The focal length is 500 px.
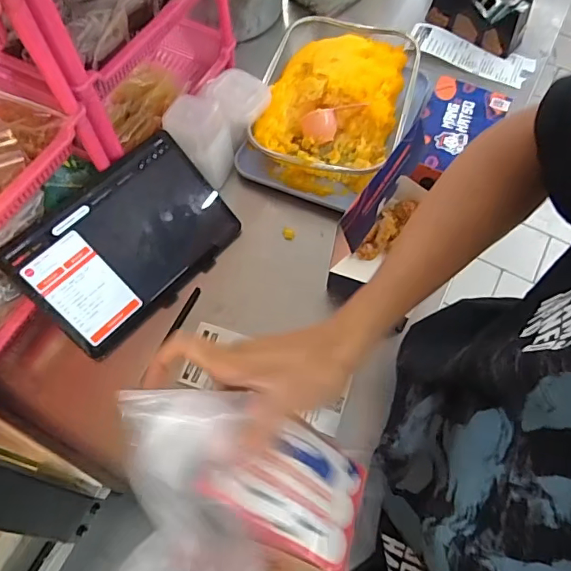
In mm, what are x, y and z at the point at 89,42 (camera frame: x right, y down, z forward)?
(-207, -258, 515)

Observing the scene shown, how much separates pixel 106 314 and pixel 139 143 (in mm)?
219

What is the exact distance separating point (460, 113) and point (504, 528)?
56.2 centimetres

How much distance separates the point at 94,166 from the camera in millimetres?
603

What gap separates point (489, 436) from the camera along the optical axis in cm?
35.3

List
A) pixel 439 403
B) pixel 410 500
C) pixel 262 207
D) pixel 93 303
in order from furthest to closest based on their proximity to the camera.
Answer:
pixel 262 207 > pixel 93 303 > pixel 439 403 > pixel 410 500

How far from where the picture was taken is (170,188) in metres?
0.636

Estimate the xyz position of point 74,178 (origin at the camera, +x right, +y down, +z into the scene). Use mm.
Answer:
(-265, -137, 625)

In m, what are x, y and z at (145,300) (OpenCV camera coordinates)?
(-0.173, 0.016, 0.623)

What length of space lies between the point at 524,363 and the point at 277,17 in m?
0.784

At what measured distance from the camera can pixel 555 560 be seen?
0.265 m

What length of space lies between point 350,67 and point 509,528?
0.647 meters

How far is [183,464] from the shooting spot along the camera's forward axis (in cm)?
29.0

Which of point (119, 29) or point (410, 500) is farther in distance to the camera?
point (119, 29)

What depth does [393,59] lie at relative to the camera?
2.463 ft

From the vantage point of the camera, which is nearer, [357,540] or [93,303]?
[357,540]

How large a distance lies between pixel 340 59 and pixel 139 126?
32.3 centimetres

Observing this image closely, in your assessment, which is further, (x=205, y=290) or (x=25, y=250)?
(x=205, y=290)

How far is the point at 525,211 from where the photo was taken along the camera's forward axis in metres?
0.389

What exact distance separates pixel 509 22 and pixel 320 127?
1.211 ft

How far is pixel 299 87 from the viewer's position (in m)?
0.713

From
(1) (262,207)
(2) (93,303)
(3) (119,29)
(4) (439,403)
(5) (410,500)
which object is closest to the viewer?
(5) (410,500)

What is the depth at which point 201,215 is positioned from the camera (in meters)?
0.659
